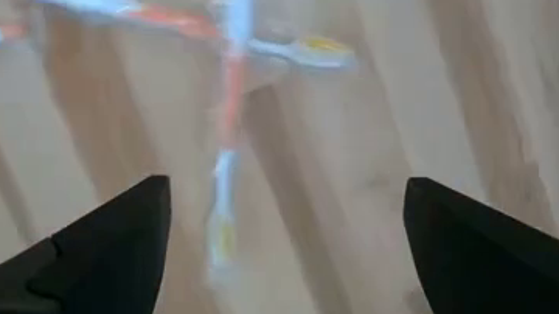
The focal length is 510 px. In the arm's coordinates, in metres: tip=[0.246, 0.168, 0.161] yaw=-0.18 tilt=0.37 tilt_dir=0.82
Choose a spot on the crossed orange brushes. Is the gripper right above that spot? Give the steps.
Crossed orange brushes: pixel (233, 31)
Spot straight below the gripper: (196, 127)
Gap right in the image ≈ 0.021 m
Gap up in the image ≈ 0.053 m
Image right, in the arm's axes = (cos(yaw), sin(yaw)) = (cos(-0.18), sin(-0.18)) = (0.984, -0.179)
Image up, in the arm's axes = (-sin(yaw), cos(yaw)) = (0.179, 0.984)
Move = gap right · image right + gap up · image up = 0.021 · (0.984, -0.179) + 0.053 · (0.179, 0.984) = (0.030, 0.048) m
Target = tip + move = (0.246, 0.168) + (0.030, 0.048) = (0.276, 0.216) m
Distance to move = √(0.030² + 0.048²) = 0.057 m
Lined up (within 0.02 m)? 0.057 ≥ 0.02, so no
